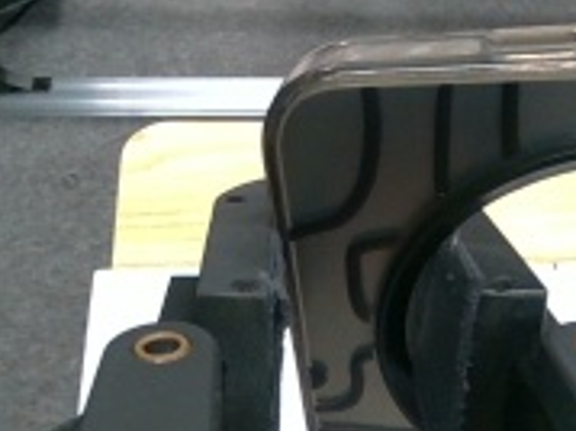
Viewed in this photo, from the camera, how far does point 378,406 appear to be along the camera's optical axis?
3.82 inches

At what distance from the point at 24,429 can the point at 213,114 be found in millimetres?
640

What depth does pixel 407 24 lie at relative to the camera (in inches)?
58.01

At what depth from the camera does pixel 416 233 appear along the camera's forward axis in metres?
0.09

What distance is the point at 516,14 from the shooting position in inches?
59.92

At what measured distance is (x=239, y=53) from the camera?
4.551 ft

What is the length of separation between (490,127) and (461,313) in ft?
0.07

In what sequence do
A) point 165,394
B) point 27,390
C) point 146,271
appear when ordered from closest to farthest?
point 165,394 < point 146,271 < point 27,390

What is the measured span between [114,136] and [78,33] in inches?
11.65

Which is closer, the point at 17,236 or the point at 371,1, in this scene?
the point at 17,236

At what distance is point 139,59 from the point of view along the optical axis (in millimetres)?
1360

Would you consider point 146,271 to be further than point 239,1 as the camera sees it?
No

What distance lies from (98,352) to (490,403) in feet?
0.72

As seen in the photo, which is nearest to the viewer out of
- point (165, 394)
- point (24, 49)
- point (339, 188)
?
point (165, 394)

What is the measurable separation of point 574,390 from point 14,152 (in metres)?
1.25

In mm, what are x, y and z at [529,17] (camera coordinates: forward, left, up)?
(1515, -515, 423)

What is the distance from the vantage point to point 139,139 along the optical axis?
1.198 feet

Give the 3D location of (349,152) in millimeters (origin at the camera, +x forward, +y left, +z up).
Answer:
(83, -7, 7)

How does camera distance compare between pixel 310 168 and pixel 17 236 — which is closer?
pixel 310 168

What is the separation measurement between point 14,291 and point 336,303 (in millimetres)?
1048

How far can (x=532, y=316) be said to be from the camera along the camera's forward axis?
2.99 inches

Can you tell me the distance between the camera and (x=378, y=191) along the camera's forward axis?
3.37 inches

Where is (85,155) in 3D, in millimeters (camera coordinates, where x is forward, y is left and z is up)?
(1209, 355, 104)
